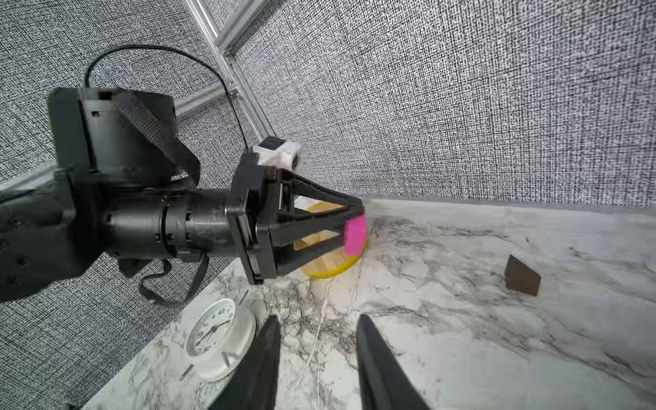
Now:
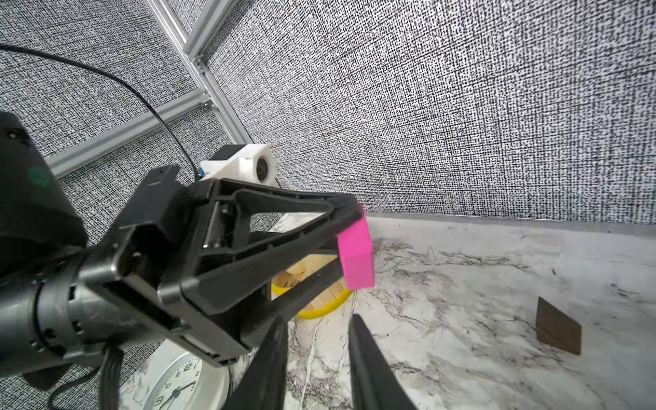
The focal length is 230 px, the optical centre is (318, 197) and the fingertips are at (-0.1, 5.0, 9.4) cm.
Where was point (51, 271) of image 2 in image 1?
[170, 198]
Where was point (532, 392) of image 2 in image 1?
[497, 321]
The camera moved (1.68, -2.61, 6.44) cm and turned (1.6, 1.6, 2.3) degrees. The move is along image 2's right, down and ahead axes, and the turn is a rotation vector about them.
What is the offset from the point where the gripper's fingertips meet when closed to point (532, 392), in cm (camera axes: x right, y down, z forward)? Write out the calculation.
Same point in image 1: (497, 321)
Lens distortion: small
With the camera's turn undone = (497, 321) rotated by (-1.6, -1.6, -2.3) degrees = (494, 319)
Disparity in y = 319 - 392 = -73 px
Pixels from centre = 319 - 197 = 122 px
Depth = (focal length × move down - pixels from centre × move ahead) / disparity = (230 × (-2.61) - 122 × 6.44) / (-73) = (-600.3 - 785.68) / (-73) = -1385.98 / (-73) = 19.0 cm
Right of the camera ≈ 17.8 cm
Down from the camera ≈ 15.2 cm
Offset = (right, down, depth) - fingertips = (17.8, 15.2, 19.0) - (-0.1, 5.0, 9.4) = (17.9, 10.2, 9.6) cm
Would the fingertips close on that exact spot? no
